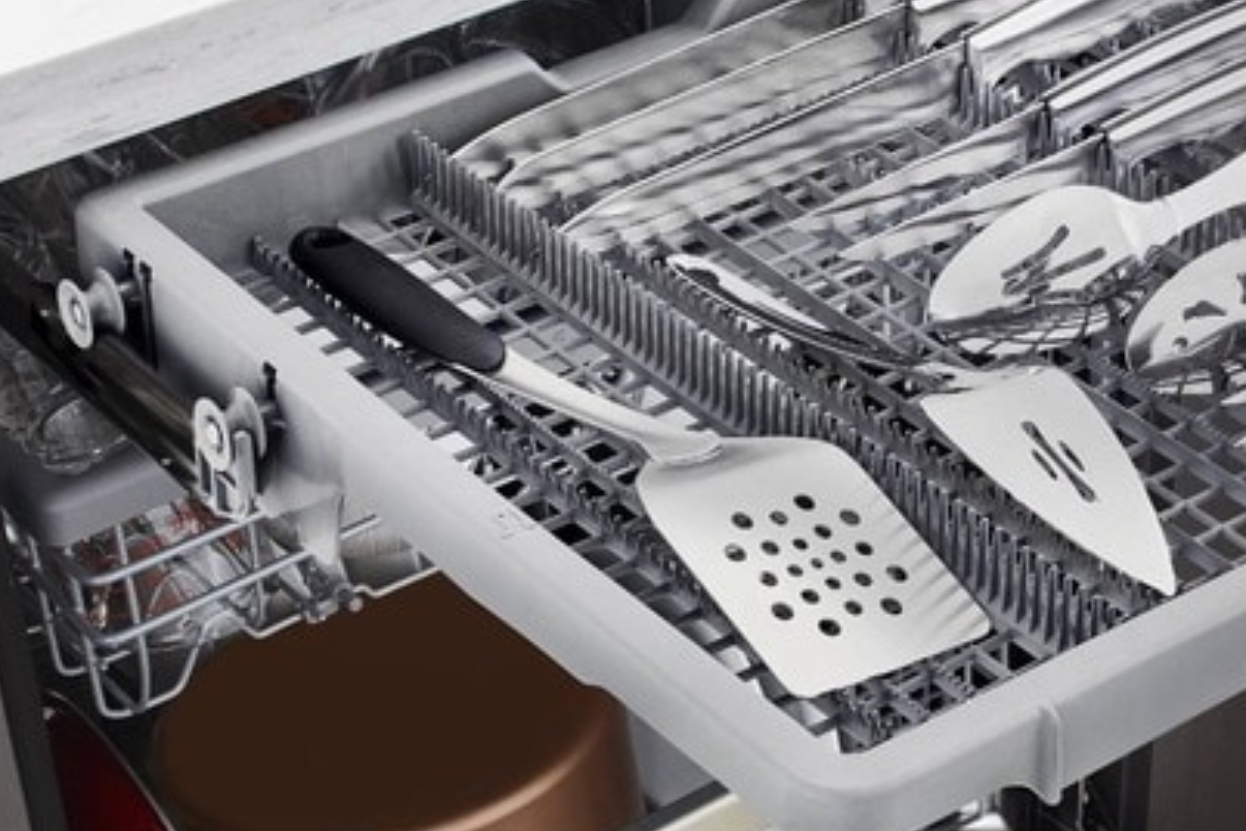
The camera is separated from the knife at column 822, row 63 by 187 cm.
